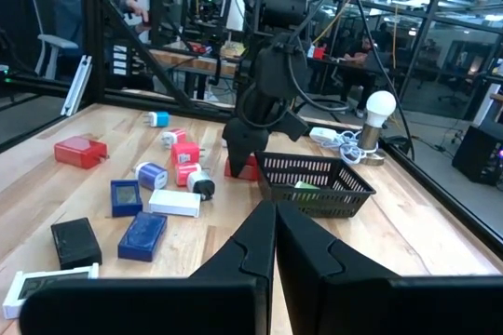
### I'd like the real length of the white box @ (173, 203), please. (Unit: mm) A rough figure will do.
Around 62 mm.

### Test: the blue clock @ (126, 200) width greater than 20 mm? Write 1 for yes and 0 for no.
1

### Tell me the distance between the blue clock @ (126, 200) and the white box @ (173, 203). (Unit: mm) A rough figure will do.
Around 57 mm.

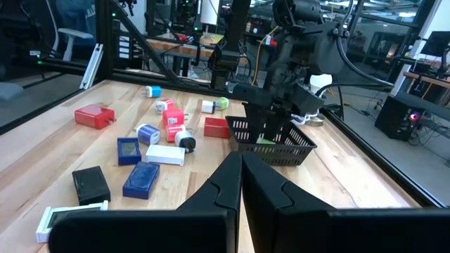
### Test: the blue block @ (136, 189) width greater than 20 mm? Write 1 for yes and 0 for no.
1

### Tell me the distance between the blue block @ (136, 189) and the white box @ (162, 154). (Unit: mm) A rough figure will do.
Around 90 mm.

